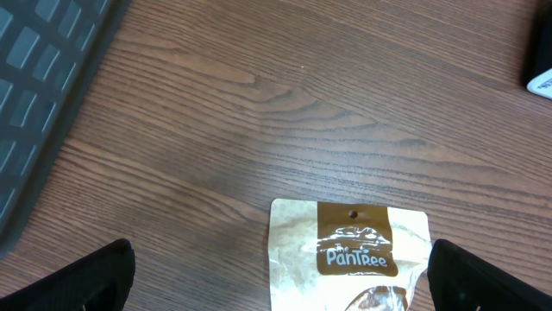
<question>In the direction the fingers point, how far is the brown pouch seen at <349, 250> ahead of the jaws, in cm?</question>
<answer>11.4</answer>
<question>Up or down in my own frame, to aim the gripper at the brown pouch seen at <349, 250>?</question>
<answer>down</answer>
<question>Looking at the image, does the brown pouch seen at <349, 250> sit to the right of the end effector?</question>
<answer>yes</answer>
